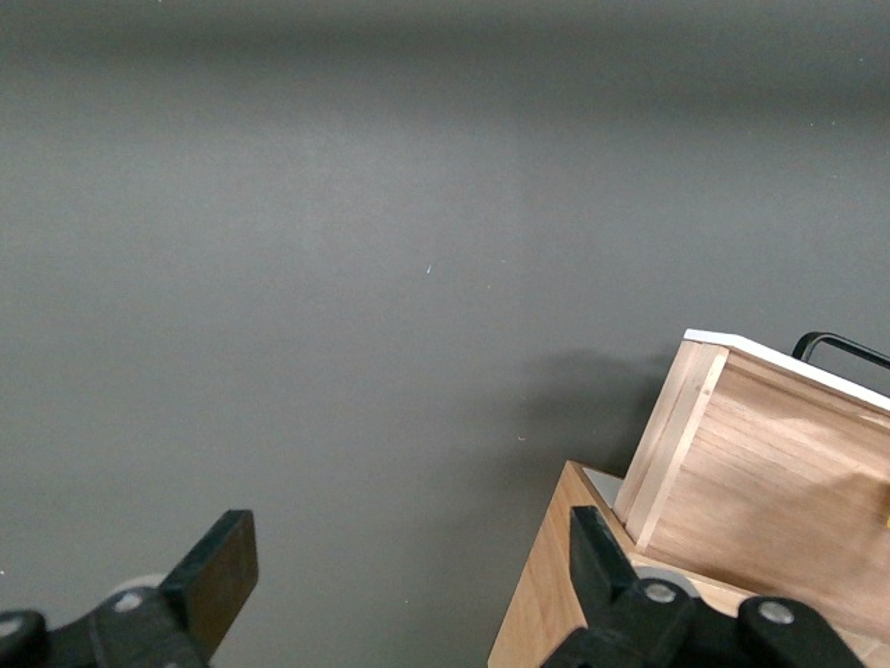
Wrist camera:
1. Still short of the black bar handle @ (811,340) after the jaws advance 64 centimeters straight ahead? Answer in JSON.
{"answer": false}
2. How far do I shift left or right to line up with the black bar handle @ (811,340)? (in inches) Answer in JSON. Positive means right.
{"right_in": 11.6}
